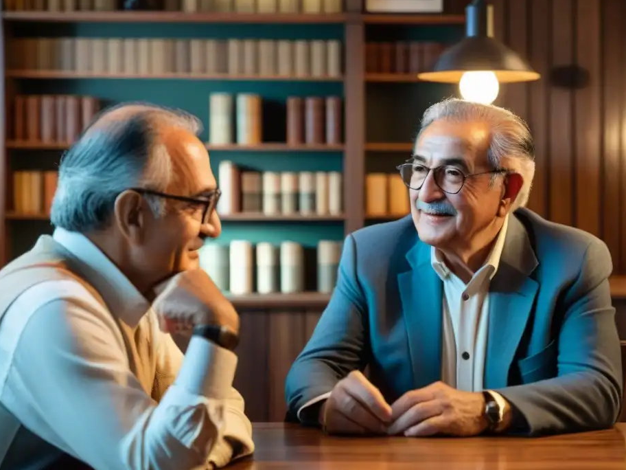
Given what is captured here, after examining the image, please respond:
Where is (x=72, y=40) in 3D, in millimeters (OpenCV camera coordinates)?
(-1196, -964, 4937)

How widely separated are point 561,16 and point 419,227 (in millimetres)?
3313

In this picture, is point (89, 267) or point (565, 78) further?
point (565, 78)

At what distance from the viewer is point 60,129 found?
194 inches

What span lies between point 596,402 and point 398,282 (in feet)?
1.82

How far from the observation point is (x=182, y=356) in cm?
193

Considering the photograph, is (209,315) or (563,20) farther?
(563,20)

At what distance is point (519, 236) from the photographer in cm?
235

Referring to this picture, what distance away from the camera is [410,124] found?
208 inches

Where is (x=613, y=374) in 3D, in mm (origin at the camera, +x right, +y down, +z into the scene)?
(632, 293, 2079)

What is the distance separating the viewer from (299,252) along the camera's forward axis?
4.95m

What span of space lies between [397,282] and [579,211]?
10.3 feet

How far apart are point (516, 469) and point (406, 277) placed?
0.80 metres

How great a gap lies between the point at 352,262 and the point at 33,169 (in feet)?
10.8

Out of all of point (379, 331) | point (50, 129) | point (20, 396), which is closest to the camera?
point (20, 396)

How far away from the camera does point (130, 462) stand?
4.53ft

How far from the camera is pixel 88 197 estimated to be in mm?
1568

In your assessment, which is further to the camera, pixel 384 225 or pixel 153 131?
pixel 384 225

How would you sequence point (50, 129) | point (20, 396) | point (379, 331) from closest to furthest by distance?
point (20, 396) → point (379, 331) → point (50, 129)

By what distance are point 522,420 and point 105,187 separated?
35.2 inches

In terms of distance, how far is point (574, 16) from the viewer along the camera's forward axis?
5.21 meters

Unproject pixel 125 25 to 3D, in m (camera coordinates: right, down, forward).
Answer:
(-0.98, -1.10, 5.19)

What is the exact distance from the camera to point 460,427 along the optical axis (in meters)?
1.84
